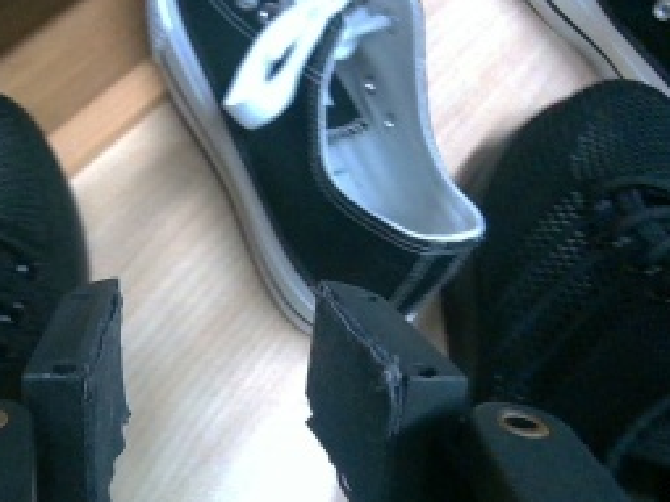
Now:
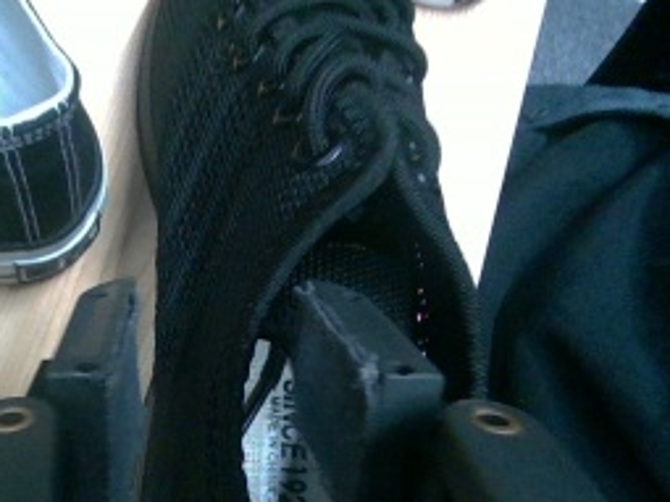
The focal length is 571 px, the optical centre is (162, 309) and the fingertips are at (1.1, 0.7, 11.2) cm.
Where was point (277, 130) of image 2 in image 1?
[650, 303]
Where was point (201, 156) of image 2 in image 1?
[551, 298]
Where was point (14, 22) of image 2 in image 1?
[396, 155]
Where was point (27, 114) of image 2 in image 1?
[455, 236]
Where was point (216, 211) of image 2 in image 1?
[573, 343]
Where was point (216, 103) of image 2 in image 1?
[569, 265]
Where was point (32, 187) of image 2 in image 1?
[419, 283]
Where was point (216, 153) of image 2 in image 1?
[571, 301]
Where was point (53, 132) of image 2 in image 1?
[458, 253]
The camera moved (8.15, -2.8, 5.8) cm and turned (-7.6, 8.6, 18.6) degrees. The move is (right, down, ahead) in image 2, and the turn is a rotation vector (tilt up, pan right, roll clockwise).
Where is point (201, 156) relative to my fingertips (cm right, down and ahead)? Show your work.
Same point in image 1: (551, 298)
Lens distortion: small
With the camera's turn undone = (551, 298) rotated by (7.6, -8.6, -18.6) degrees = (412, 123)
Shift in x = 412 - 201 = 211 px
Pixels from centre = 412 - 162 = 250 px
Depth = (focal length * move right - pixels from centre * move ahead) / shift = (571 * 8.15 - 250 * 5.8) / 211 = (4653.65 - 1450) / 211 = 3203.65 / 211 = 15.2 cm
Right of the camera = (x - centre x) * depth / focal length = (201 - 162) * 15.2 / 571 = 1.0 cm
Down from the camera = (y - centre y) * depth / focal length = (156 - 309) * 15.2 / 571 = -4.1 cm
Offset = (right, down, depth) - fingertips = (1.0, -4.1, 15.2) - (1.1, 0.7, 11.2) = (-0.1, -4.8, 4.0) cm
Between the fingers? no
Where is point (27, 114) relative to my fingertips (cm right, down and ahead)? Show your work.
Same point in image 1: (455, 236)
Lens distortion: small
With the camera's turn undone = (455, 236) rotated by (7.6, -8.6, -18.6) degrees = (315, 90)
Shift in x = 315 - 27 = 288 px
Pixels from centre = 315 - 162 = 153 px
Depth = (focal length * move right - pixels from centre * move ahead) / shift = (571 * 8.15 - 153 * 5.8) / 288 = (4653.65 - 887.4) / 288 = 3766.25 / 288 = 13.1 cm
Right of the camera = (x - centre x) * depth / focal length = (27 - 162) * 13.1 / 571 = -3.1 cm
Down from the camera = (y - centre y) * depth / focal length = (114 - 309) * 13.1 / 571 = -4.5 cm
Offset = (right, down, depth) - fingertips = (-3.1, -4.5, 13.1) - (1.1, 0.7, 11.2) = (-4.2, -5.2, 1.9) cm
Between the fingers? no
